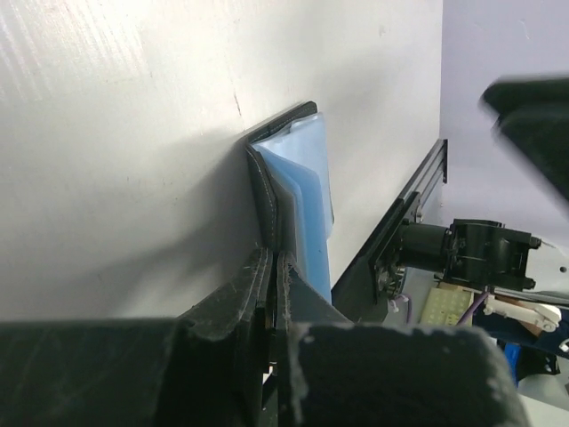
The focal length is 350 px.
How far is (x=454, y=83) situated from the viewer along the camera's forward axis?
2.027ft

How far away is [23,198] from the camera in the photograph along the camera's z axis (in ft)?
0.38

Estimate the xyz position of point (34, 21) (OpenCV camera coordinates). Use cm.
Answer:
(-8.2, -6.3, 11.1)

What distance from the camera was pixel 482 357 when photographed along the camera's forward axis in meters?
0.03

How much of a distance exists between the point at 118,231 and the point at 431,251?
0.39 metres

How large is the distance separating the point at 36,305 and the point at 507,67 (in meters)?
0.69

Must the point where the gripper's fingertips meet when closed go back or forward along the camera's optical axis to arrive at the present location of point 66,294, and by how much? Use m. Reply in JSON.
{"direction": "back", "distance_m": 0.020}

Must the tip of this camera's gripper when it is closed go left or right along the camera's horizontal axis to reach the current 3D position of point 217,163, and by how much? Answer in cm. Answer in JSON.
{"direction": "left", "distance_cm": 3.3}

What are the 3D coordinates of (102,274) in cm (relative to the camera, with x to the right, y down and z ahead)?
(-7.6, 2.3, 14.1)

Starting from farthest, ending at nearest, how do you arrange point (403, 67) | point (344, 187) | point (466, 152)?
point (466, 152) → point (403, 67) → point (344, 187)

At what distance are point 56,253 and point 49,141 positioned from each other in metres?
0.04

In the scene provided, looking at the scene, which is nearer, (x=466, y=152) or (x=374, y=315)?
(x=374, y=315)

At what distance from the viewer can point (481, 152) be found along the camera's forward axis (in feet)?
2.17

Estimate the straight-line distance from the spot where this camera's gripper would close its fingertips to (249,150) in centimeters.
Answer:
7.4

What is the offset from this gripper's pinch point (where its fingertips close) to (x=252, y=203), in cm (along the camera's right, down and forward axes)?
(-1.8, -2.5, 6.6)

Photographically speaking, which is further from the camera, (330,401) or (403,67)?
(403,67)

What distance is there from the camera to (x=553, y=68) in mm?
540

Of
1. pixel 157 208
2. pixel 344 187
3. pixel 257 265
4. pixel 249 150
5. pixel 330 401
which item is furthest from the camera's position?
pixel 344 187

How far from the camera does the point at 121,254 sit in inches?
5.77

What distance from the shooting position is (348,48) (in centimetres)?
29.5

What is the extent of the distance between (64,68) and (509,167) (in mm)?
727

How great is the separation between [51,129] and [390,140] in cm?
36.8

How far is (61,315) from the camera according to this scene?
129 mm

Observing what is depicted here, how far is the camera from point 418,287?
2.135 ft

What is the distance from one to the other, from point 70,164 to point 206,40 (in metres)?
0.09

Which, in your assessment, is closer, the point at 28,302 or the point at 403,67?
the point at 28,302

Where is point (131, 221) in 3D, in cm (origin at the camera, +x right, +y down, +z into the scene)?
(-6.7, 0.2, 14.9)
